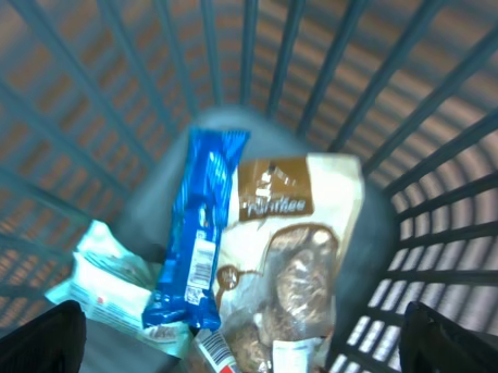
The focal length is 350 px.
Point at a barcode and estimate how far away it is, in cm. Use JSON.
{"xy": [215, 344], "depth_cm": 27.8}
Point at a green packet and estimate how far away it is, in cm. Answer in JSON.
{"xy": [111, 282], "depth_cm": 28.2}
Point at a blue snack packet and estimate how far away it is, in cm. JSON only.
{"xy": [182, 302], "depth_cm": 26.0}
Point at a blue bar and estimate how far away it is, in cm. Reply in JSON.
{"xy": [356, 119], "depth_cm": 27.5}
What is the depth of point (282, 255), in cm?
30.2
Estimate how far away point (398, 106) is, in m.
0.239
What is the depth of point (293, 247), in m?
0.302
